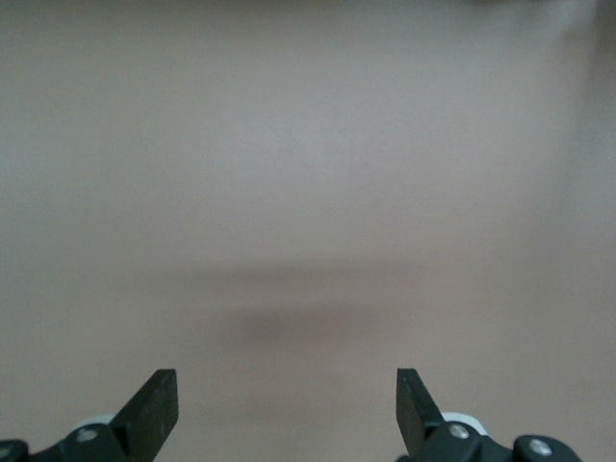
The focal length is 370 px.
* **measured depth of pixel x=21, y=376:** 22.9 inches.
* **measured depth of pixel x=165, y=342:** 23.0 inches.
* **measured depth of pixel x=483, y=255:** 23.2 inches.
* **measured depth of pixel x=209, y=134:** 21.7 inches.
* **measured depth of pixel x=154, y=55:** 21.1 inches.
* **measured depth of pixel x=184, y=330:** 23.0 inches.
